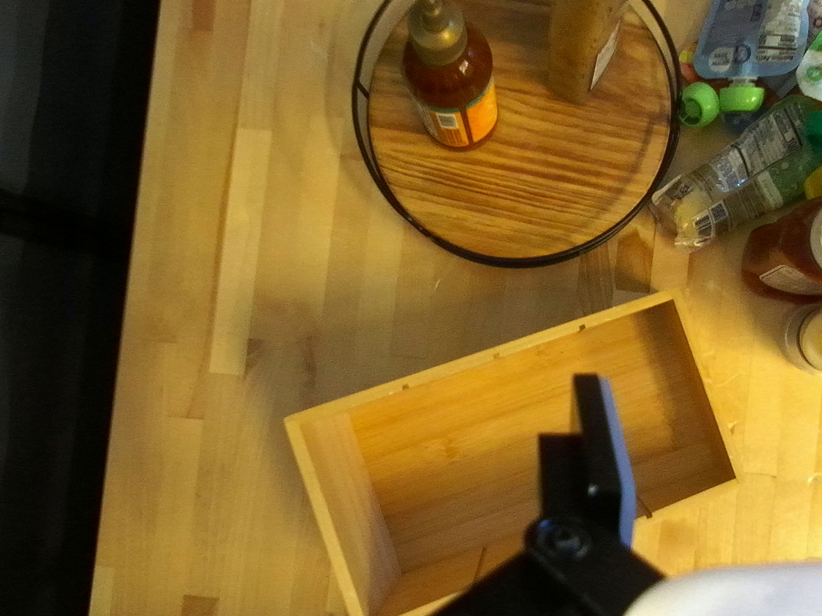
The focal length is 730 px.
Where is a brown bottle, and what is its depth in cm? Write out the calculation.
Pixel: (447, 52)
Opposite edges: (405, 75), (492, 66)
Apparent size = sqrt((492 - 405)^2 + (75 - 66)^2) = 87 px
Physical size: about 5.3 cm
Depth = focal length * physical size / apparent size = 730 * 5.3 / 87 = 44.5 cm
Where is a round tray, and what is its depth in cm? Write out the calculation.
Pixel: (521, 201)
Opposite edges: (353, 115), (675, 111)
Apparent size = sqrt((675 - 353)^2 + (115 - 111)^2) = 322 px
Physical size: about 24.4 cm
Depth = focal length * physical size / apparent size = 730 * 24.4 / 322 = 55.3 cm
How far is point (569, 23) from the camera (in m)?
0.432
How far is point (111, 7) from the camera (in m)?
0.766
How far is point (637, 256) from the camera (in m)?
0.573
